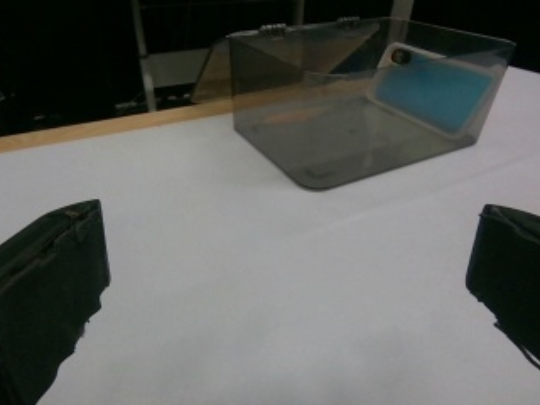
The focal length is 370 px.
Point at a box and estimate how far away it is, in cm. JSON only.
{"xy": [363, 95], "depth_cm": 27.8}
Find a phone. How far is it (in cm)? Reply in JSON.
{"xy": [432, 88], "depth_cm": 30.9}
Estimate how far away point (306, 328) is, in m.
0.204
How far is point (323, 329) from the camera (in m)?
0.202
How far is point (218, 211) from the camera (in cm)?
29.3
